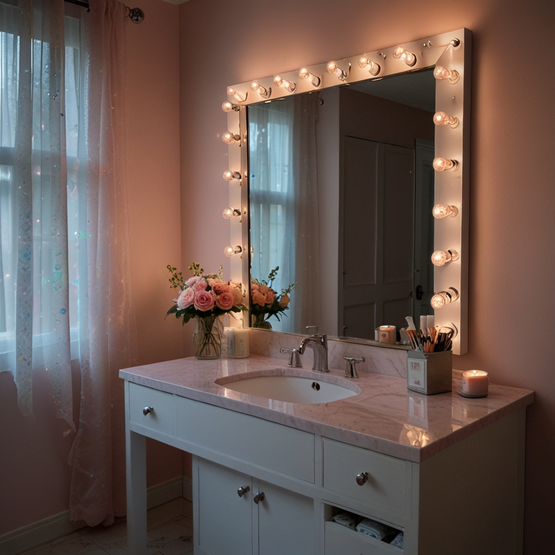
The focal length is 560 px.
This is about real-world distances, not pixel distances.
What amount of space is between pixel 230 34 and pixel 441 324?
5.31 ft

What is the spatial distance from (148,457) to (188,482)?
0.25 m

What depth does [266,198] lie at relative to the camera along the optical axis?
2.34 metres

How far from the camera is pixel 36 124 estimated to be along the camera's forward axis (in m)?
2.23

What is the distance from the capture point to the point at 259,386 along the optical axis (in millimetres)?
2064

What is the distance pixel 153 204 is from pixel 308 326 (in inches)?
41.3

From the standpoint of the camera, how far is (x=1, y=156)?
7.08 ft

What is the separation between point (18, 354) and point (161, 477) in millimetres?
1031

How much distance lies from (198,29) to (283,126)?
2.66 ft

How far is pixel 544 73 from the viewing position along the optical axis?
5.28 feet

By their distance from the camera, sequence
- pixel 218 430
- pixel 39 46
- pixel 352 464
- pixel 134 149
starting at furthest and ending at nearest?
pixel 134 149 → pixel 39 46 → pixel 218 430 → pixel 352 464

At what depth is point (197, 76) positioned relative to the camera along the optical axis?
269 cm

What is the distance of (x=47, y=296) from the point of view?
7.46ft

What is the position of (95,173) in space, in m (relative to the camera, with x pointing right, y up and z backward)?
(-0.78, 0.45, -2.39)

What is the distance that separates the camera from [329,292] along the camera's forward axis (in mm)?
2098

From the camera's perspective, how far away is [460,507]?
1438 millimetres

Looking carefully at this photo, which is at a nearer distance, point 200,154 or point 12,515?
point 12,515

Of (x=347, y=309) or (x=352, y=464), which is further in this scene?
(x=347, y=309)

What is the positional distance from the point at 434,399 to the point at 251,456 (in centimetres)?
57

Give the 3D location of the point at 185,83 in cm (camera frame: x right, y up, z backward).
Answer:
(-46, 96, -276)

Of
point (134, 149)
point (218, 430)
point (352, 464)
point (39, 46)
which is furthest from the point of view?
point (134, 149)

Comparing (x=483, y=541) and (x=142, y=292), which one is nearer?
(x=483, y=541)

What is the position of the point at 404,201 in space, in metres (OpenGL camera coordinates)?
(0.43, 0.26, -1.88)
